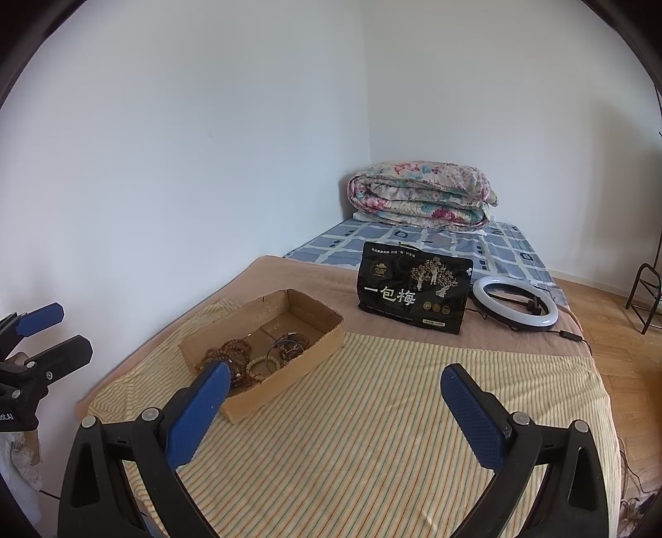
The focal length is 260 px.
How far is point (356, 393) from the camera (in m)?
0.366
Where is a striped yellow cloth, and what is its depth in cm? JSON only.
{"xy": [359, 451], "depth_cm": 28.0}
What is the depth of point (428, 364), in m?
0.403
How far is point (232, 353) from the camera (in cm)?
44.0
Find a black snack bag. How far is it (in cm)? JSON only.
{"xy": [408, 284], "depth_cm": 50.5}
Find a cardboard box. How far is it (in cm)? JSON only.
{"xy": [281, 313], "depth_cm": 54.2}
